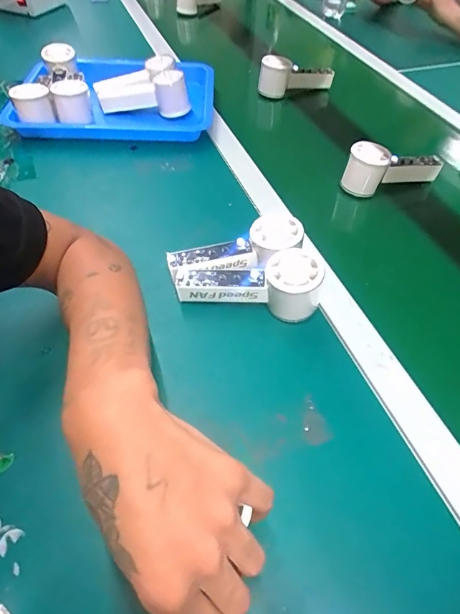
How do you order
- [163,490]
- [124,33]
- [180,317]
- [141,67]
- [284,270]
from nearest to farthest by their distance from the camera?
[163,490] < [284,270] < [180,317] < [141,67] < [124,33]

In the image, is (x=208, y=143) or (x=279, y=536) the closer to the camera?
(x=279, y=536)

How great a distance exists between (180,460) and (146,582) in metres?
0.056

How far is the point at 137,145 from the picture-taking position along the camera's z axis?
66.3 cm

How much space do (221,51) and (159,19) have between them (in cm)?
31.2

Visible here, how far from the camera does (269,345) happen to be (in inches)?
16.35

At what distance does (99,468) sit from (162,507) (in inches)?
1.49

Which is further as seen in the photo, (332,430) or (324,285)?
(324,285)

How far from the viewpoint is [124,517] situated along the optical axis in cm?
19.8

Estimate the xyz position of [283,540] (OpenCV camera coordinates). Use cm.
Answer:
(4.1, 17.8, 30.5)

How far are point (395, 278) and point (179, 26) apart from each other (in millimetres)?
1054

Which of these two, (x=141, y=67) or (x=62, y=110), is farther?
(x=141, y=67)

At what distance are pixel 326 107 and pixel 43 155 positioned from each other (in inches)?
22.95

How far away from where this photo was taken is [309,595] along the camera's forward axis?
28.2 centimetres

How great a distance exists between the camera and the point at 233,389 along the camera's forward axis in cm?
38.6

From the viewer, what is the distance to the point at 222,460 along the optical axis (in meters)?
0.231

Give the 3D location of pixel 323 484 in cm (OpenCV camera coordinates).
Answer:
(7.7, 14.6, 32.9)

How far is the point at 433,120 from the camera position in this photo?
0.856 meters

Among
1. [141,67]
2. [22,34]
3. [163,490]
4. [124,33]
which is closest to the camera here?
[163,490]

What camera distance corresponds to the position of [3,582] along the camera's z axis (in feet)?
0.909

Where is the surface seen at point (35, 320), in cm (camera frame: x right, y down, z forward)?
(-20.2, 1.4, 41.5)

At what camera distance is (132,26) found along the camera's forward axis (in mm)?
1117

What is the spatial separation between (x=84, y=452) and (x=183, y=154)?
21.08 inches
